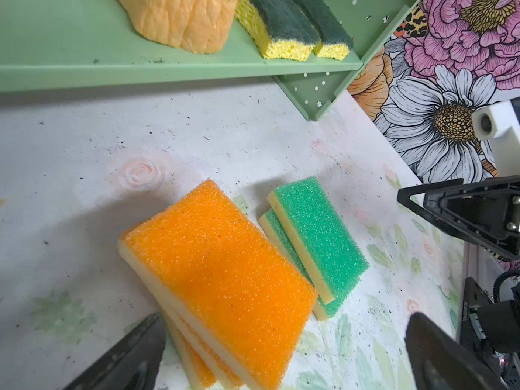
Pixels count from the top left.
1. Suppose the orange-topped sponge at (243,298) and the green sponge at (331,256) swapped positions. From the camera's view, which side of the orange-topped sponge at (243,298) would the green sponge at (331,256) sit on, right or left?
left
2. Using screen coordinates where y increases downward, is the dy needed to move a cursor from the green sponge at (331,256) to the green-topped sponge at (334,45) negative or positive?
negative
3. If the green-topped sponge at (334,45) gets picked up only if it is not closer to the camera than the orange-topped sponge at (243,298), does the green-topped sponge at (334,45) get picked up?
yes
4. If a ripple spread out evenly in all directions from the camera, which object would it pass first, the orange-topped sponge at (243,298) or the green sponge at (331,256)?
the orange-topped sponge
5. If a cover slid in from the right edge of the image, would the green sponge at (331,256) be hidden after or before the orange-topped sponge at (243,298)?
before
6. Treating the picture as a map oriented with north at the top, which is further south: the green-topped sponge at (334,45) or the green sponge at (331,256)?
the green sponge
